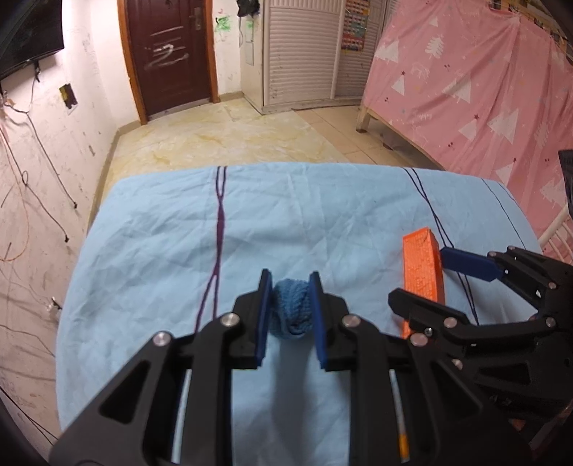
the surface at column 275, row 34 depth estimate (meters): 1.25
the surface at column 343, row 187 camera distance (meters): 0.20
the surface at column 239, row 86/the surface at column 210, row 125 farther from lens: surface at column 239, row 86
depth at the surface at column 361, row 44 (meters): 1.57
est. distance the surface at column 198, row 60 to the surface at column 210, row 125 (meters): 0.80
